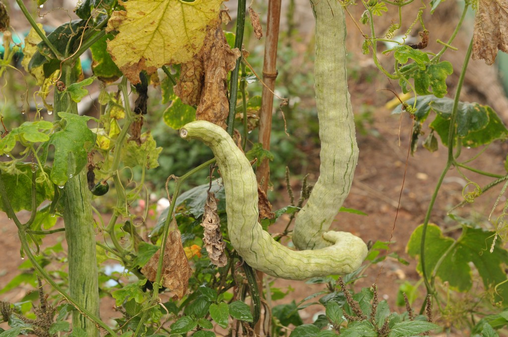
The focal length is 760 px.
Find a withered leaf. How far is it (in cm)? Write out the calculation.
Pixel: (209, 77)
Edge pixels: (203, 119), (220, 14)
Size in pixels = √((220 - 203)² + (119 - 14)²) = 106 px
Actual size ≈ 16.6 cm
Depth = focal length × actual size / size in pixels = 760 × 16.6 / 106 = 119.0 cm
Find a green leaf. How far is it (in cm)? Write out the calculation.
Pixel: (70, 147)
Edge pixels: (60, 186), (79, 116)
Size in pixels = √((79 - 60)² + (186 - 116)²) = 73 px
Actual size ≈ 10.6 cm
Depth = focal length × actual size / size in pixels = 760 × 10.6 / 73 = 110.4 cm
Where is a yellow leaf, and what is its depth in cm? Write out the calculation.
Pixel: (30, 54)
Edge pixels: (30, 29), (37, 84)
Size in pixels = √((37 - 30)² + (84 - 29)²) = 55 px
Actual size ≈ 10.0 cm
Depth = focal length × actual size / size in pixels = 760 × 10.0 / 55 = 138.2 cm
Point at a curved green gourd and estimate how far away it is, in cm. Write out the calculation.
Pixel: (250, 224)
Edge pixels: (180, 131), (323, 275)
Size in pixels = √((323 - 180)² + (275 - 131)²) = 203 px
Actual size ≈ 30.8 cm
Depth = focal length × actual size / size in pixels = 760 × 30.8 / 203 = 115.3 cm
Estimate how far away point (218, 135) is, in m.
1.09
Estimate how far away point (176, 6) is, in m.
1.11
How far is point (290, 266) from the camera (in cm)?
116.4
